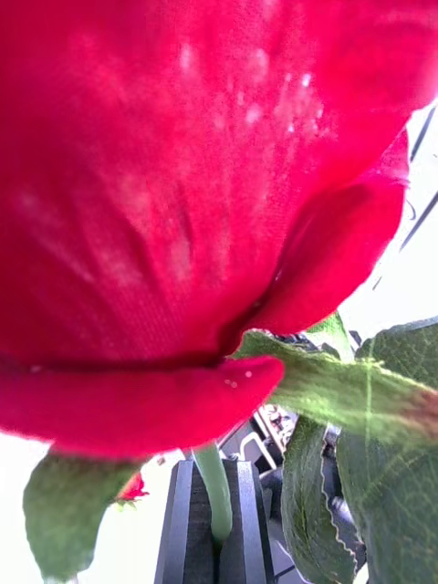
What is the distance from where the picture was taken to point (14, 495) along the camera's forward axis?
1.532 feet
